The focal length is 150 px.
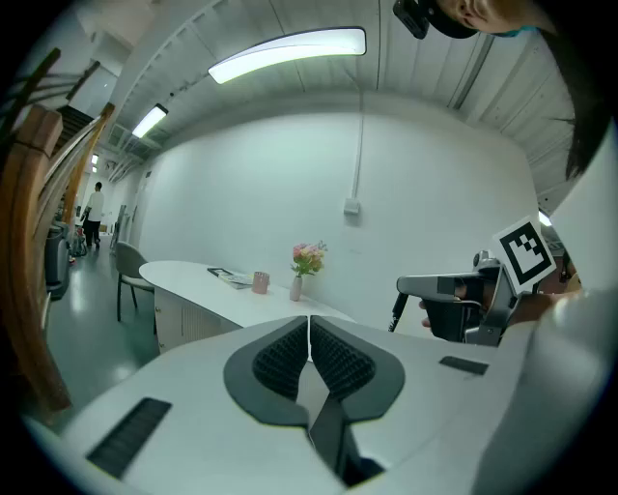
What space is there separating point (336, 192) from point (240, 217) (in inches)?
29.70

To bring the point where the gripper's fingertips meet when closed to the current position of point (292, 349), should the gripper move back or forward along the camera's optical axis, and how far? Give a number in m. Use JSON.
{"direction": "back", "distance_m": 0.028}

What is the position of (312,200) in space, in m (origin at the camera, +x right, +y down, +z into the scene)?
(0.022, -0.312, 0.954)

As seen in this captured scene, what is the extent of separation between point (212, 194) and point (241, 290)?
1054 millimetres

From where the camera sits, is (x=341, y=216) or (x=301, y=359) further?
(x=341, y=216)

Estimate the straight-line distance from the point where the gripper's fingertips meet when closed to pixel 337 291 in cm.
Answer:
80.5

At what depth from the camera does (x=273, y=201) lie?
3.368 ft

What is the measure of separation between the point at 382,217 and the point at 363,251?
0.250 meters

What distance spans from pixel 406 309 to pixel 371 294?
23.2 cm

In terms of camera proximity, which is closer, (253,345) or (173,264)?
(253,345)

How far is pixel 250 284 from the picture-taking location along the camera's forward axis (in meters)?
0.795

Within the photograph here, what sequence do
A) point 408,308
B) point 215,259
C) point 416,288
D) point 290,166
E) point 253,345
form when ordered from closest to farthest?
point 253,345 < point 416,288 < point 408,308 < point 290,166 < point 215,259

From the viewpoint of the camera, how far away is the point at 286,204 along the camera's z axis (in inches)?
39.29

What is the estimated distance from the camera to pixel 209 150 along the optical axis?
1.328 metres

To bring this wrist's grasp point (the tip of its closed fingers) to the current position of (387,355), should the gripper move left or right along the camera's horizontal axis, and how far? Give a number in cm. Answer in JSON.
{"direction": "right", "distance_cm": 2.9}

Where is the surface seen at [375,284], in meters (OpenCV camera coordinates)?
(0.396, 0.228, 0.817)

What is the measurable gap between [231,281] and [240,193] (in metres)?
0.751

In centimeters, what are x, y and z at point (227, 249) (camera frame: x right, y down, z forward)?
(-66.5, 2.5, 109.7)

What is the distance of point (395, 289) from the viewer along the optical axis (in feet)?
2.575

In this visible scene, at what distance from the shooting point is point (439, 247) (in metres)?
0.732

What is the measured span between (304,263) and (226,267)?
775mm

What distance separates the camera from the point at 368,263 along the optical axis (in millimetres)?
838

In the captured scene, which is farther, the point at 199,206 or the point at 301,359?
the point at 199,206

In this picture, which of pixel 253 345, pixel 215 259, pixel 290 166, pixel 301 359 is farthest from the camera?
pixel 215 259

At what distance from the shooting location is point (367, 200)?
0.868m

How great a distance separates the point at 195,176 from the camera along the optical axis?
4.386ft

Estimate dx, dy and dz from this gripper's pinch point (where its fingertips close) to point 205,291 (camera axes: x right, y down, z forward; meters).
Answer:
(-0.483, 0.151, 0.460)
